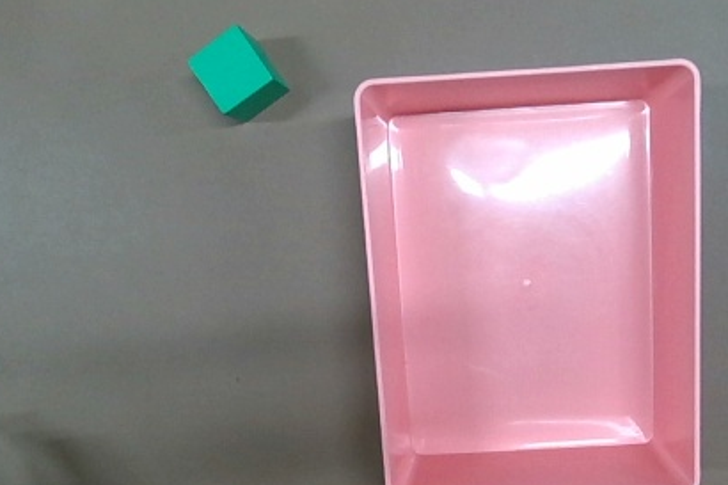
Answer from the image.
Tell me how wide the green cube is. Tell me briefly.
Probably around 2.1 inches.

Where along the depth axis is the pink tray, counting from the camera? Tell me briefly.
Close to 22.9 inches.

